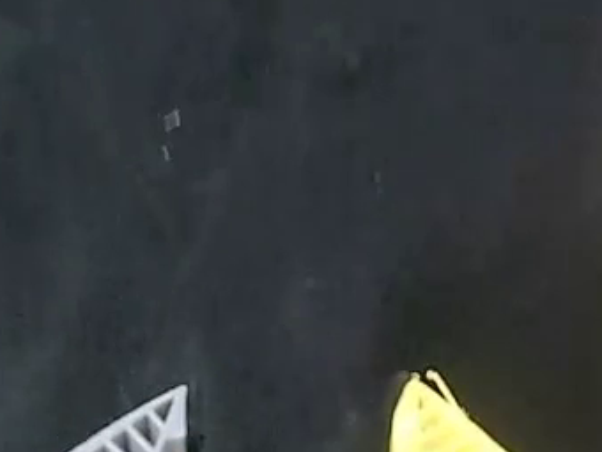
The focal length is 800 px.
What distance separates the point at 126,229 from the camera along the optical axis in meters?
0.180

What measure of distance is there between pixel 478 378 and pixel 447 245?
3.0cm

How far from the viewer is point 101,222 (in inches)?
7.11

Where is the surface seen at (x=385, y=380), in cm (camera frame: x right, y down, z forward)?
(1.8, 3.4, 17.7)

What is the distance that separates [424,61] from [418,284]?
0.051 metres

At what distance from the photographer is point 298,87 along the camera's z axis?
7.36 inches

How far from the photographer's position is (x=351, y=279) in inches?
7.10

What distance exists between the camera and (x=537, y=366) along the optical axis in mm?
179

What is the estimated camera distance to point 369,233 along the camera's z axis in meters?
0.182

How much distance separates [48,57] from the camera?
18.6 centimetres

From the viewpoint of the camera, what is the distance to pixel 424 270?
0.594 ft

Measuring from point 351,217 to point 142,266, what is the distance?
0.048m

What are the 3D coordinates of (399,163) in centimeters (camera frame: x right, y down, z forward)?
(2.2, -1.4, 18.5)

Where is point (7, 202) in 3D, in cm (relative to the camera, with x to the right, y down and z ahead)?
(-6.7, -0.5, 18.0)

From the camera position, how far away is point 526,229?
18.3cm

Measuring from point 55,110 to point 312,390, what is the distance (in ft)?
0.284

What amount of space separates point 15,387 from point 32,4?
8.8cm

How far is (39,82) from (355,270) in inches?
3.31
